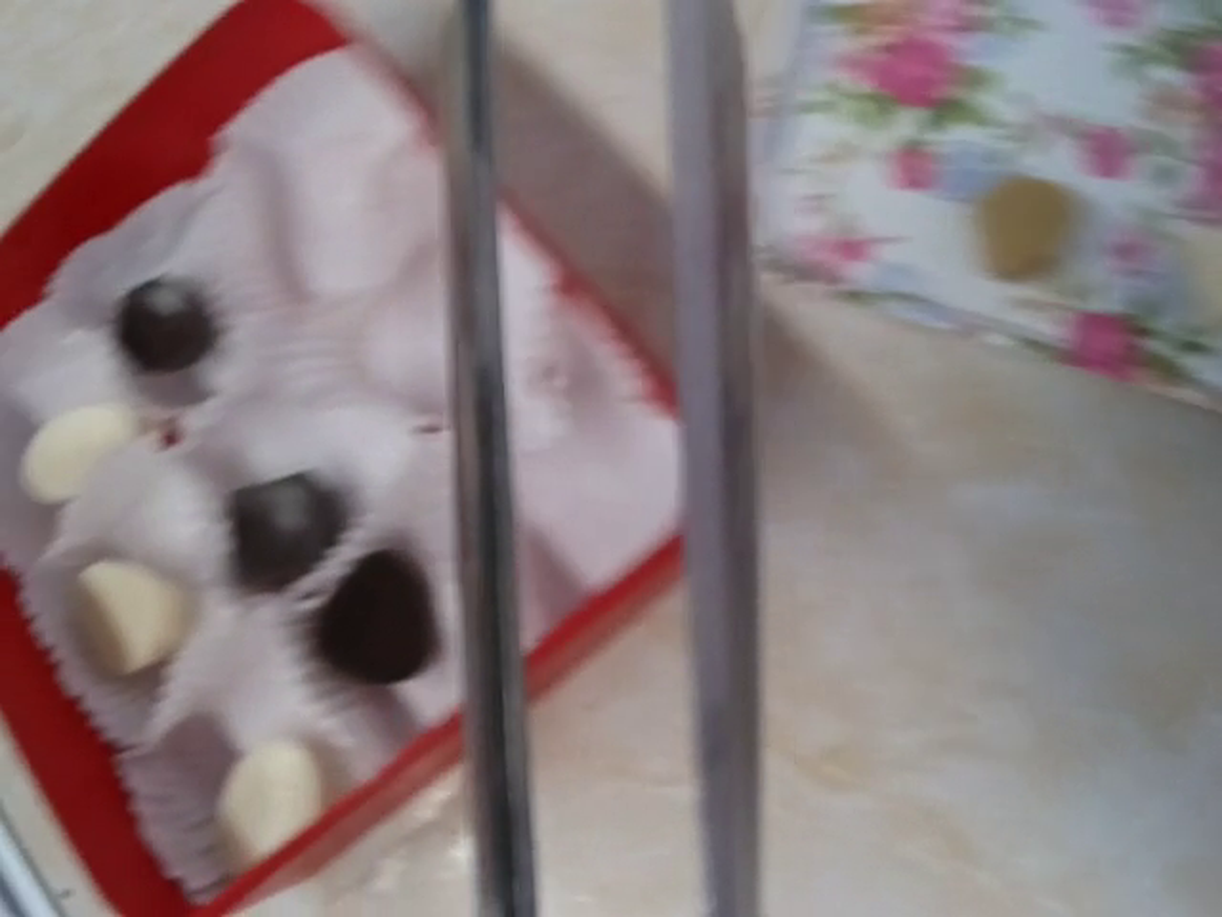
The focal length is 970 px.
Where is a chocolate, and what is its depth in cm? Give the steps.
Pixel: (375, 631)
Endpoints: (344, 673), (424, 573)
Size in pixels = √((424 − 344)² + (673 − 573)²) = 128 px
Real size ≈ 3.3 cm
Distance from the camera = focal length × real size / size in pixels = 970 × 3.3 / 128 = 25.0 cm
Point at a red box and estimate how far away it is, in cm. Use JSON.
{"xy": [155, 144], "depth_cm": 25.3}
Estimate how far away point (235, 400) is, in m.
0.259
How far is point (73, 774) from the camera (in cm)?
22.6
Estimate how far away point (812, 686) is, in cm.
23.6
